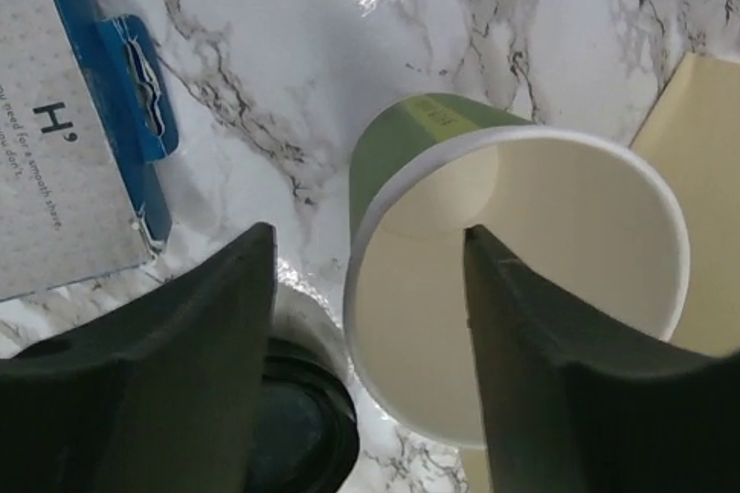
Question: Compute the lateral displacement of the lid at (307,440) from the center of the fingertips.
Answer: Left 0.032 m

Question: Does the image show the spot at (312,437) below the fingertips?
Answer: Yes

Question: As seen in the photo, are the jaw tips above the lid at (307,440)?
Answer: Yes

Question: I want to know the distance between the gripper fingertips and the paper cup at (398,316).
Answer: Around 0.042 m

